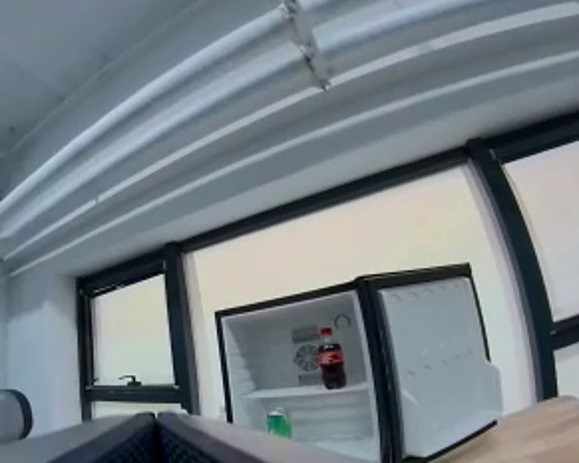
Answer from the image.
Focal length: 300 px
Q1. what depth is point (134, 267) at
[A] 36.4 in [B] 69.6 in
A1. B

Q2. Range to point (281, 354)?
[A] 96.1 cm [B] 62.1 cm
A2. A

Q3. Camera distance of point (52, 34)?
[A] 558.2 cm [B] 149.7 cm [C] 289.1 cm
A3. B

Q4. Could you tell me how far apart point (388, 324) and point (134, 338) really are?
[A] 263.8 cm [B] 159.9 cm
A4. B

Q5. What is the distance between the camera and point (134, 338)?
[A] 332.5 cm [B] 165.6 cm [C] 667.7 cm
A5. B

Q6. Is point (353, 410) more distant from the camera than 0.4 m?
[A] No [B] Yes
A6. B

